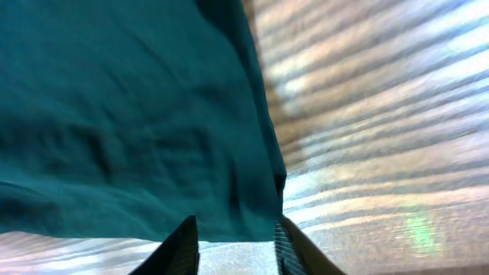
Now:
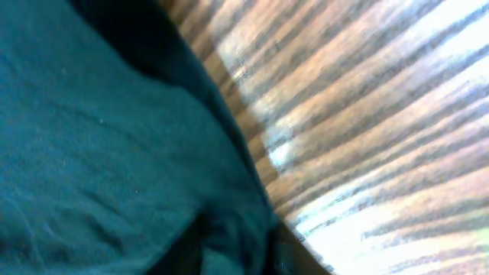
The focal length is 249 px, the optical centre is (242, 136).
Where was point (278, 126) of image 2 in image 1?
[286, 85]
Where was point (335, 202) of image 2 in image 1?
[311, 155]
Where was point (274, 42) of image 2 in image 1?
[303, 20]
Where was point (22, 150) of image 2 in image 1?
[65, 58]
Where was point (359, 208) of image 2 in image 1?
[327, 164]
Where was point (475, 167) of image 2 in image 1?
[414, 147]
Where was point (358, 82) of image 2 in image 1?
[353, 66]
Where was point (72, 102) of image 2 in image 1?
[126, 27]
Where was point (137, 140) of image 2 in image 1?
[171, 72]
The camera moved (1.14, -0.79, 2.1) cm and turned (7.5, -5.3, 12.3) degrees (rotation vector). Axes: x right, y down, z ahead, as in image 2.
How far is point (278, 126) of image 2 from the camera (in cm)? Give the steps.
Same point in image 1: (286, 85)
Lens distortion: small
Without the rotation = (286, 85) rotated by (-7.5, 5.3, -12.3) degrees = (300, 107)
Shift in x = 300 - 278 = 22 px
Pixels from centre = 300 - 242 = 58 px
Depth = (focal length * move right - pixels from centre * move ahead) / shift = (249 * 1.14 - 58 * 2.1) / 22 = (283.86 - 121.8) / 22 = 162.06 / 22 = 7.4 cm
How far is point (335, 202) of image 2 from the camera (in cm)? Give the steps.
Same point in image 1: (311, 155)
Lens distortion: small
Without the rotation = (311, 155) rotated by (-7.5, 5.3, -12.3) degrees = (344, 171)
Shift in y = 171 - 202 = -31 px
Pixels from centre = 171 - 136 = 35 px
Depth = (focal length * move down - pixels from centre * move ahead) / shift = (249 * (-0.79) - 35 * 2.1) / (-31) = (-196.71 - 73.5) / (-31) = -270.21 / (-31) = 8.7 cm
